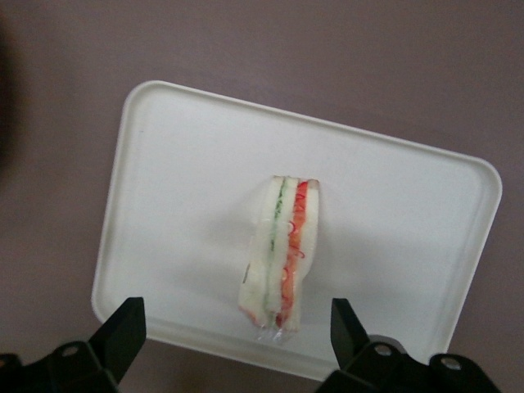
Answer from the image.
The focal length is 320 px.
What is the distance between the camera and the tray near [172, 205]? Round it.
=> about 33 cm
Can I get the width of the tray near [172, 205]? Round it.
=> about 27 cm
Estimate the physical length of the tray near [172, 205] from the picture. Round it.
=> about 39 cm
